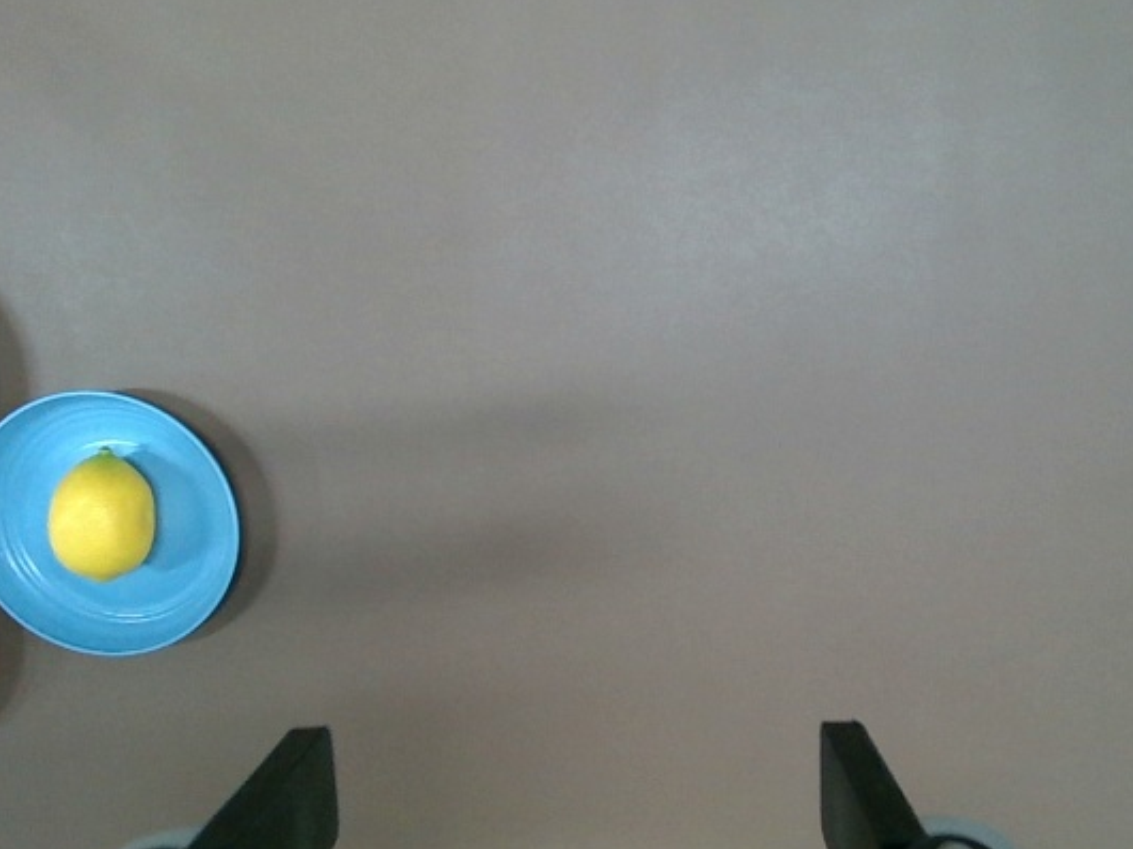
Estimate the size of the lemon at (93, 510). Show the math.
True size ≈ 7.6 cm
Edges: (62, 479), (143, 560)
Size in pixels = √((143 − 62)² + (560 − 479)²) = 115 px
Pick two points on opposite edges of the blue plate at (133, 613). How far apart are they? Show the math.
True size ≈ 19.5 cm
Edges: (100, 393), (100, 653)
Size in pixels = 653 − 393 = 260 px
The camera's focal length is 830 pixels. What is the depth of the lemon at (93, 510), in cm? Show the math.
Depth = focal length × true size / size in pixels = 830 × 7.6 / 115 = 54.9 cm
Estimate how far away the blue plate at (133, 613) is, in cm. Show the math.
Depth = focal length × true size / size in pixels = 830 × 19.5 / 260 = 62.2 cm
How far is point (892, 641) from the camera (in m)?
0.635
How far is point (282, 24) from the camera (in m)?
0.558
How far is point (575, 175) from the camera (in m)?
0.576
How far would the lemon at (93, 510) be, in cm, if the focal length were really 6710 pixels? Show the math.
Depth = focal length × true size / size in pixels = 6710 × 7.6 / 115 = 443.4 cm
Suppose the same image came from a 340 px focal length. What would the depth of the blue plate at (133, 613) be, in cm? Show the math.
Depth = focal length × true size / size in pixels = 340 × 19.5 / 260 = 25.5 cm
